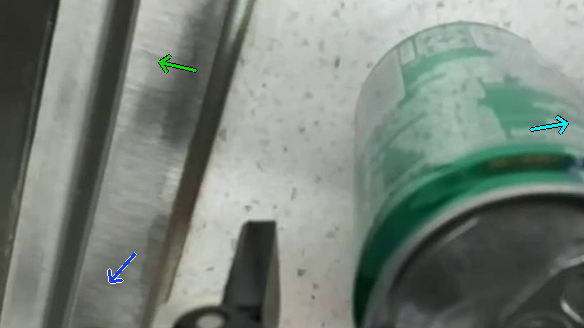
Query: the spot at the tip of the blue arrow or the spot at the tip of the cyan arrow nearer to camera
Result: The spot at the tip of the cyan arrow.
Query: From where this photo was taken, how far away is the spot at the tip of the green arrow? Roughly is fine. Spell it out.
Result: Twenty centimetres.
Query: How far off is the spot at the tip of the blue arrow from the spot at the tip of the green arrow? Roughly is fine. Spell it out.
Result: Seven centimetres.
